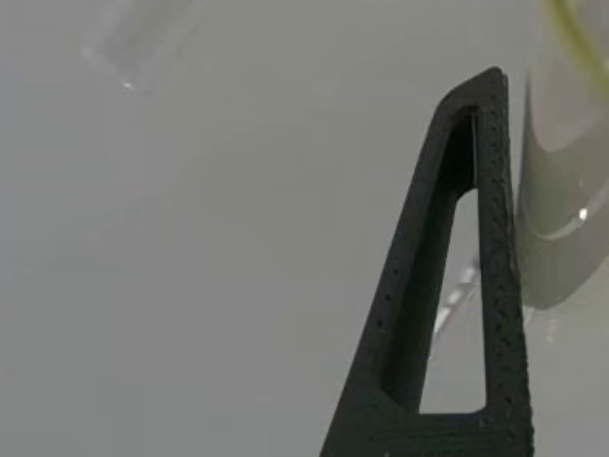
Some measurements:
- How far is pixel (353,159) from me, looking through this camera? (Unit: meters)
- 0.425 meters
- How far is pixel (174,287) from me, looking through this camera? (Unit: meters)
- 0.440 meters
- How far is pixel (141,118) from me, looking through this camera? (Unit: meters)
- 0.433 meters
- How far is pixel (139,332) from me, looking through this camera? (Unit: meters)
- 0.444 meters
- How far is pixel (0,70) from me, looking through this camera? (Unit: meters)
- 0.438 meters
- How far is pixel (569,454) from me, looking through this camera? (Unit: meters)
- 0.426 meters
